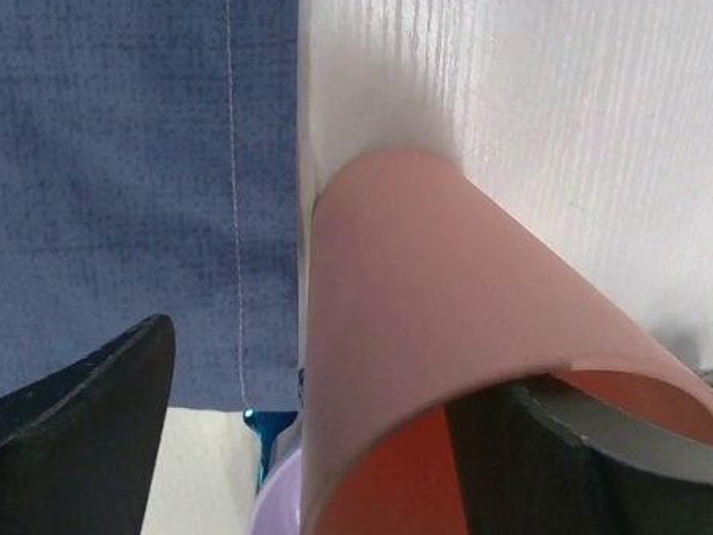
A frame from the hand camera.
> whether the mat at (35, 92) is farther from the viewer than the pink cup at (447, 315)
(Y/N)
Y
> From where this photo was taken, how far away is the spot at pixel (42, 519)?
7.6 cm
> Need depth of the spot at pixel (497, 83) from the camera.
20.7 cm
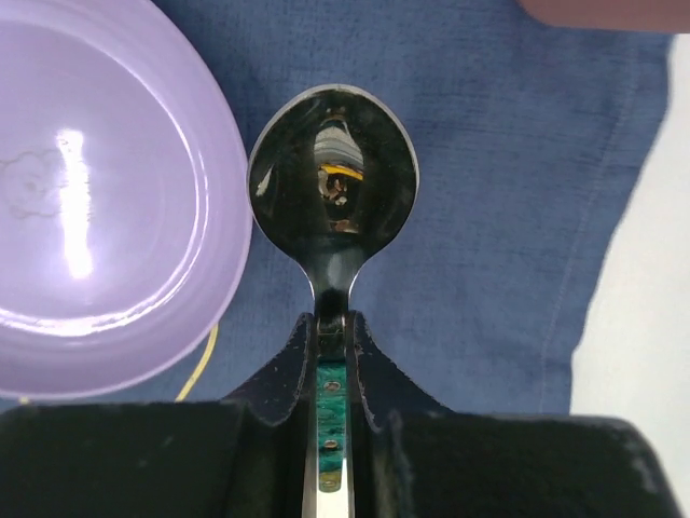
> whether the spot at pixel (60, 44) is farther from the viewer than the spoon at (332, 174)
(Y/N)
Y
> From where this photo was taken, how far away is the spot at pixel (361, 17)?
18.8 cm
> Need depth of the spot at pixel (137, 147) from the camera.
19.5 cm
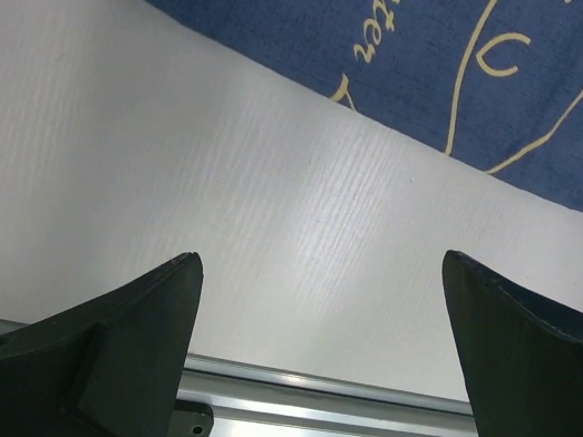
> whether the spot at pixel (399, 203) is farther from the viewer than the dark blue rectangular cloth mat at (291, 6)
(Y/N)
Y
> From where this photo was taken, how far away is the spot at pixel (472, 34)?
26.4 cm
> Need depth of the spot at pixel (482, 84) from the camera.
27.8 cm
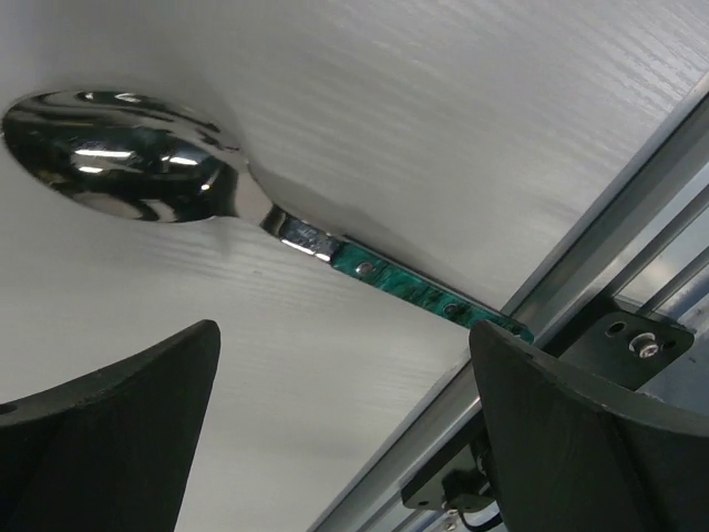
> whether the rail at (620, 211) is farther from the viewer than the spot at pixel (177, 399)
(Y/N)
Y
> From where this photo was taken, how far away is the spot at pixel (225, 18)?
11.6 cm
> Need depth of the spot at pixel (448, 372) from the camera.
22.8 cm
